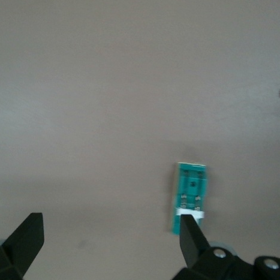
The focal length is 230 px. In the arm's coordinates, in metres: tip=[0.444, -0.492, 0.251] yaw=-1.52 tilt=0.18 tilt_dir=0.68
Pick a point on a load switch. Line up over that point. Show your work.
Load switch: pixel (191, 193)
Going straight down, the gripper lands at: (136, 181)
Error right in the picture ≈ 0.090 m
Error up in the picture ≈ -0.016 m
Picture right, in the arm's axes = (cos(yaw), sin(yaw)) = (cos(-1.52), sin(-1.52)) = (0.051, -0.999)
Picture up, in the arm's axes = (-sin(yaw), cos(yaw)) = (0.999, 0.051)
Move = error right × picture right + error up × picture up = 0.090 × (0.051, -0.999) + (-0.016) × (0.999, 0.051) = (-0.011, -0.091) m
Goal = tip + move = (0.444, -0.492) + (-0.011, -0.091) = (0.433, -0.583) m
Distance to move = √((-0.011)² + (-0.091)²) = 0.092 m
Already lined up (within 0.02 m)? 0.092 ≥ 0.02, so no
